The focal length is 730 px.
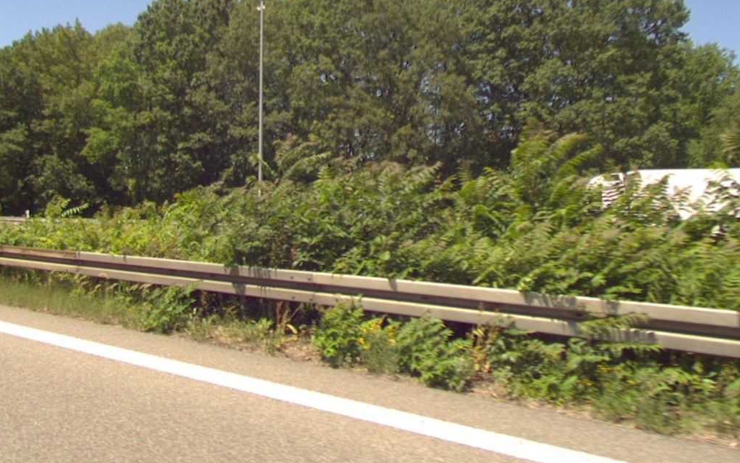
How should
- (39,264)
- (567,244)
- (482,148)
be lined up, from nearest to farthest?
1. (567,244)
2. (39,264)
3. (482,148)

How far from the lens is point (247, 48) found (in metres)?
58.2

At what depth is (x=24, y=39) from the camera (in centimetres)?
6828

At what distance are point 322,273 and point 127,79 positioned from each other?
195ft

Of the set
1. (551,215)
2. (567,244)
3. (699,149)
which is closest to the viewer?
(567,244)

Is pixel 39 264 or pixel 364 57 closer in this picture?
pixel 39 264

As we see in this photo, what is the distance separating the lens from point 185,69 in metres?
63.1

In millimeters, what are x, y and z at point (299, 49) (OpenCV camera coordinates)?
(-6792, -16987, 68445)

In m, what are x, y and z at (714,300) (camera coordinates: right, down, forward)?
(2.36, 0.45, 5.38)

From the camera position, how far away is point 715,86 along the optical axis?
268ft

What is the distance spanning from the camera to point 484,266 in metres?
6.48

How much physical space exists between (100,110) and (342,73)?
21950 millimetres

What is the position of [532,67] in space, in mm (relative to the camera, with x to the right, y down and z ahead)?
(12969, -12965, 59903)

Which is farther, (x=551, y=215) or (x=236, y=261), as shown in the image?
(x=236, y=261)

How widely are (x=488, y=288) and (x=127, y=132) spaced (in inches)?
2320

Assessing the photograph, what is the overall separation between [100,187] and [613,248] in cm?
7192

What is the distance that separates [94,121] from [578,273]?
232ft

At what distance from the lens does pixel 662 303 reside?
17.6 feet

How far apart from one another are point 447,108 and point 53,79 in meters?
38.9

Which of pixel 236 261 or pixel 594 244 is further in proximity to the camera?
pixel 236 261

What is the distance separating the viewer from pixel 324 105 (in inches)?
2272

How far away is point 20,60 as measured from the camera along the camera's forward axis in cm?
6922

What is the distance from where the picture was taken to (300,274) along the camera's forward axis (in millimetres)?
7093
